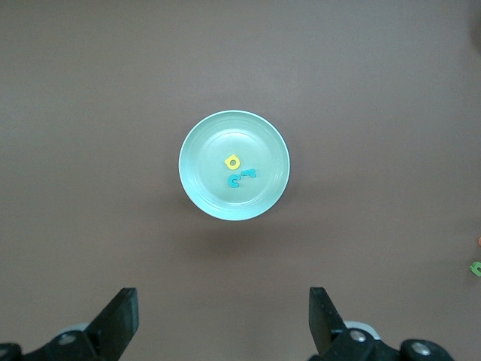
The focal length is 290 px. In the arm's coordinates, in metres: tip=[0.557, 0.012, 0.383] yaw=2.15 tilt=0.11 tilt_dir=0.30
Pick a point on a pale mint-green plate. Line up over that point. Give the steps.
Pale mint-green plate: at (228, 133)
Spot straight below the gripper: (243, 176)
Error right in the picture ≈ -0.026 m
Error up in the picture ≈ 0.079 m
Picture right, in the arm's axes = (cos(yaw), sin(yaw)) = (cos(2.15), sin(2.15)) = (-0.547, 0.837)
Picture up, in the arm's axes = (-sin(yaw), cos(yaw)) = (-0.837, -0.547)
Move = error right · picture right + error up · picture up = -0.026 · (-0.547, 0.837) + 0.079 · (-0.837, -0.547) = (-0.052, -0.065) m
Target = tip + move = (0.557, 0.012) + (-0.052, -0.065) = (0.505, -0.053) m
Distance to move = √((-0.052)² + (-0.065)²) = 0.083 m
Lined up before moving (within 0.02 m)? 0.083 ≥ 0.02, so no
